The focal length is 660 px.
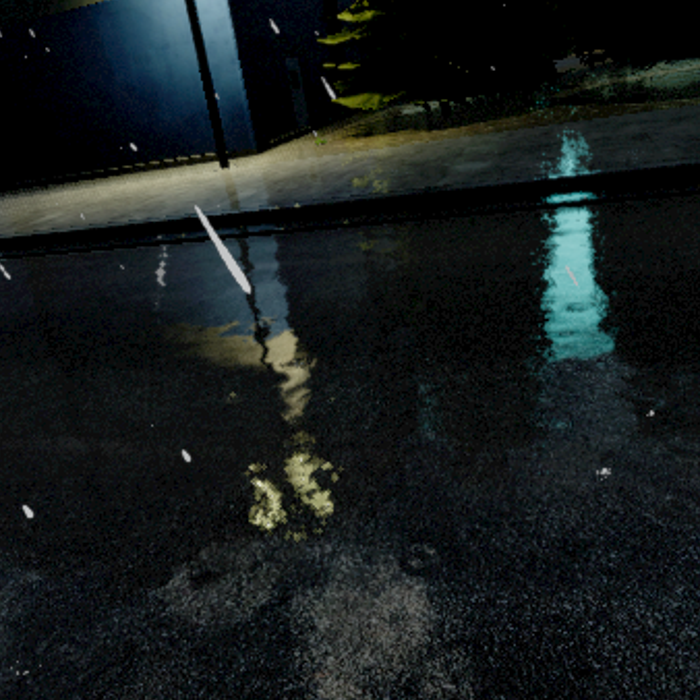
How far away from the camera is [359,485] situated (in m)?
3.52

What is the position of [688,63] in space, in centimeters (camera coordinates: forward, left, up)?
(2224, -1159, 991)

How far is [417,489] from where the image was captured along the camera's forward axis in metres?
3.42

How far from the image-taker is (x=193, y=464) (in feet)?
12.9

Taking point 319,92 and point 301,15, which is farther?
point 319,92

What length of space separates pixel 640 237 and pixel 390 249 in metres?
2.53

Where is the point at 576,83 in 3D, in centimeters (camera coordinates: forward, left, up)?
(2224, -781, 925)

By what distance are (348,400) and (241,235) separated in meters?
5.47

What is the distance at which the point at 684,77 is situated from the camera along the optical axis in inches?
711

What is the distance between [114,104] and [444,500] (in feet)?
66.0

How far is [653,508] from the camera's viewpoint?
3057 mm

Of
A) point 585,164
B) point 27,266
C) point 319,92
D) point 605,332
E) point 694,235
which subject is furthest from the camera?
point 319,92

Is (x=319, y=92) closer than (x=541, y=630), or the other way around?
(x=541, y=630)

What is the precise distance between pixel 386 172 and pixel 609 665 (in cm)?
920

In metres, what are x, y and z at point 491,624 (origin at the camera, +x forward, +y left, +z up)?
(2.64, -0.50, -0.97)

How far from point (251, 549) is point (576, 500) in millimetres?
1484

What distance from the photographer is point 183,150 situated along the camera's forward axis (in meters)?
19.7

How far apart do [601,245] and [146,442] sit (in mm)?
4507

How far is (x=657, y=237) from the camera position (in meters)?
6.31

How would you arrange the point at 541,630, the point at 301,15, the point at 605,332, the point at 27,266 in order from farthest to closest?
1. the point at 301,15
2. the point at 27,266
3. the point at 605,332
4. the point at 541,630

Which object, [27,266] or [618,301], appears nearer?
[618,301]

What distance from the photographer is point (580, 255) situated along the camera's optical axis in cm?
618

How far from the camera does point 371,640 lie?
2648 millimetres
